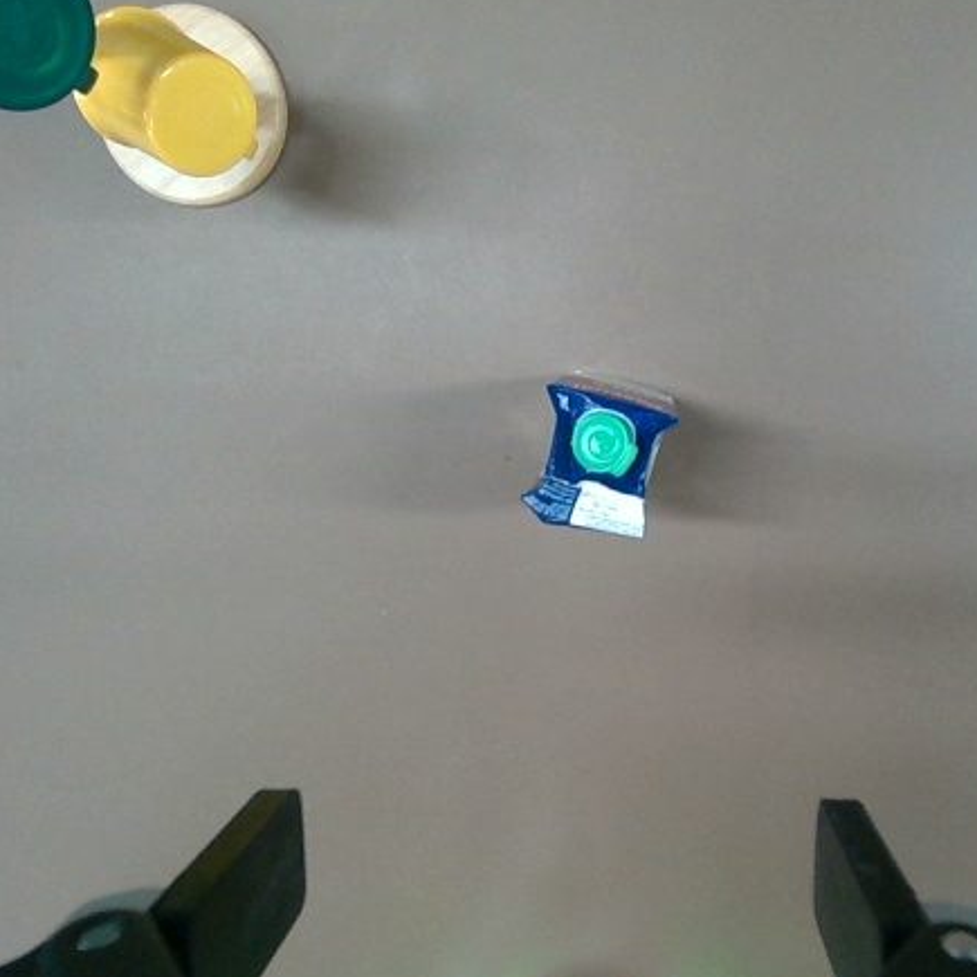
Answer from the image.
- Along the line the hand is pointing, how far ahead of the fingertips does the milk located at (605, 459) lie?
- About 290 mm.
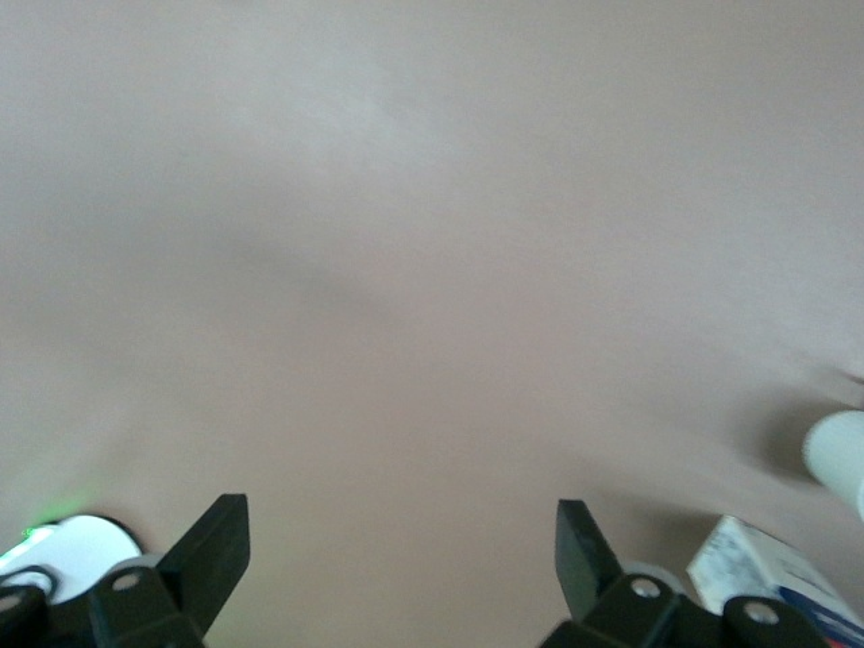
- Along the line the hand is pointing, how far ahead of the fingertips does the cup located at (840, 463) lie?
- About 249 mm.
